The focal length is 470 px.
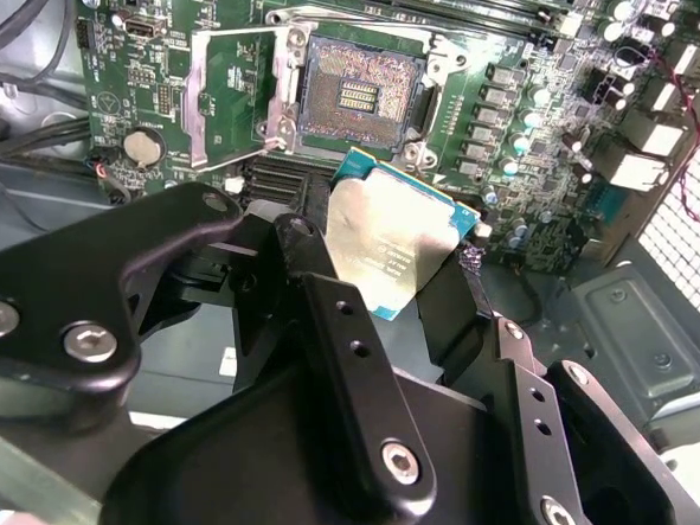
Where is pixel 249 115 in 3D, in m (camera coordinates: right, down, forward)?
(-0.055, -0.080, 0.255)

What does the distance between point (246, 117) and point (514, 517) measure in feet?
0.771

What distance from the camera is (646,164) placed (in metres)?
0.237

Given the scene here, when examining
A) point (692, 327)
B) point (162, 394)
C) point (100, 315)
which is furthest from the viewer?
point (162, 394)

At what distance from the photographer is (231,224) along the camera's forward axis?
0.103m

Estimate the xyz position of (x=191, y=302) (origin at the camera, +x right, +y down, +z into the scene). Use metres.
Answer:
(-0.037, 0.009, 0.108)

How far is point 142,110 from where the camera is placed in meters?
0.254

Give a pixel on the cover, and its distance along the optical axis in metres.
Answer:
(229, 96), 0.249 metres

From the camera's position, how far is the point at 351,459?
0.062m

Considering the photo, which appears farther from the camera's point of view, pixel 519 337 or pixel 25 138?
pixel 25 138

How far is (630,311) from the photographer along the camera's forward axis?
23.1 centimetres

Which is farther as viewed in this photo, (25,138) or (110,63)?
(25,138)

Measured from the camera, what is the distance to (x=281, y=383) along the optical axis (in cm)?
7.5

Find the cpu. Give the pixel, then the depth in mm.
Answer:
[390, 241], 142 mm

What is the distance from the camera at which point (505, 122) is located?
254mm

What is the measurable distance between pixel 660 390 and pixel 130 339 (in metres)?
0.214

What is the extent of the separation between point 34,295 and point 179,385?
8.57 inches

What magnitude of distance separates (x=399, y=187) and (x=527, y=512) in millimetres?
89

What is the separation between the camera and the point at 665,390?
197 mm
